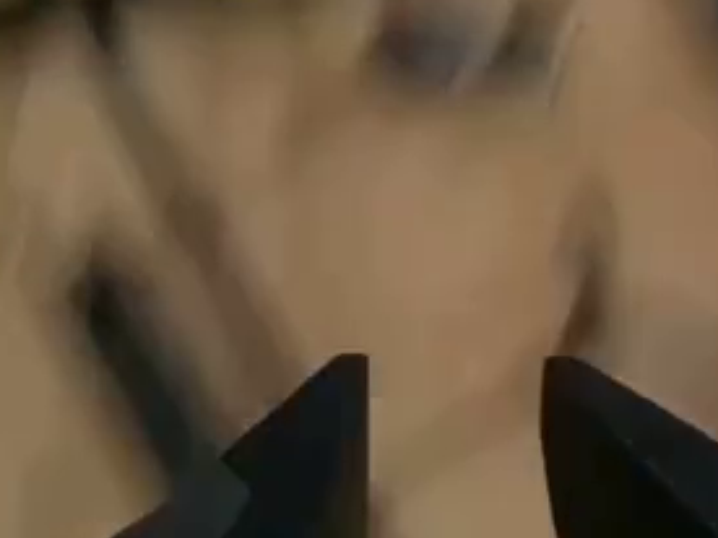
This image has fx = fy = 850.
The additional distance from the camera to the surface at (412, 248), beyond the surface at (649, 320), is 7.0 cm.
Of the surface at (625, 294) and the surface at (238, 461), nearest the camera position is the surface at (238, 461).
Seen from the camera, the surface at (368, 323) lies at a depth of 51.9 cm.
